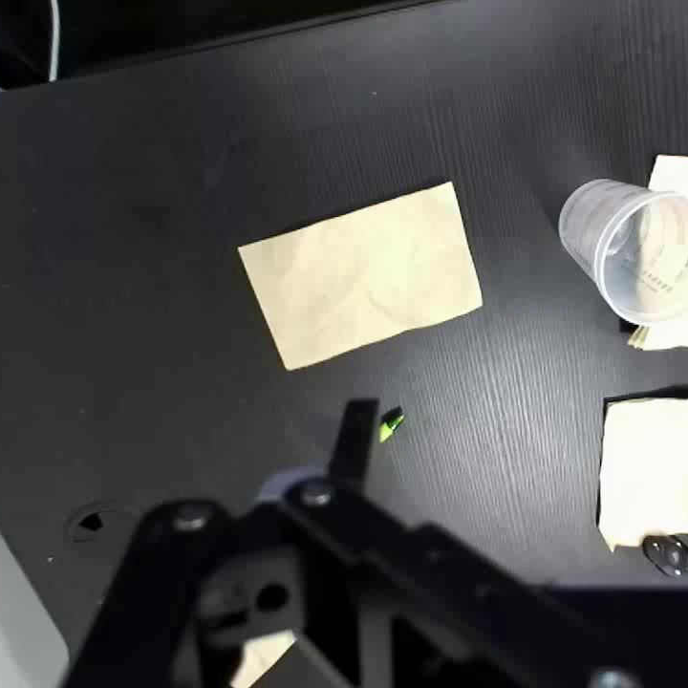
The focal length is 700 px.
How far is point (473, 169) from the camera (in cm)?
52.7
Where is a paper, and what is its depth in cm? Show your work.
Location: (359, 278)
Opposite edges: (262, 310), (467, 245)
Size in the image = √((467 − 262)² + (310 − 245)²) = 215 px
Real size ≈ 16.6 cm
Distance = focal length × real size ÷ size in the image = 700 × 16.6 ÷ 215 = 54.0 cm
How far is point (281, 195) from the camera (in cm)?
50.6
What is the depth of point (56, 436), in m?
0.547
